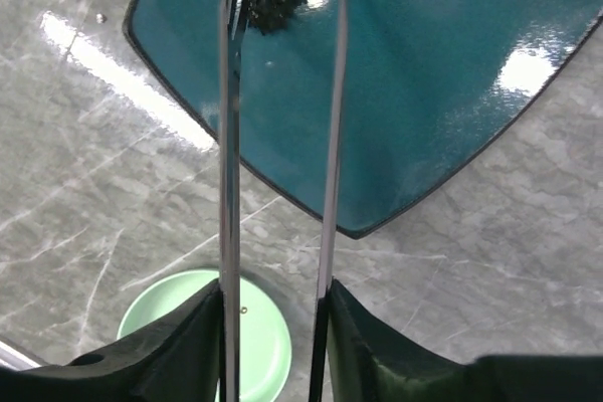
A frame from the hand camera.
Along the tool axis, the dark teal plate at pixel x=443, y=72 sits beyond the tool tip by 11cm.
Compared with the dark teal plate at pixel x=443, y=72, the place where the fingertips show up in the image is lower.
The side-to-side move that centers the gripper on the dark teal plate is 8cm right.
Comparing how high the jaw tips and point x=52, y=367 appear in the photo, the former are higher.
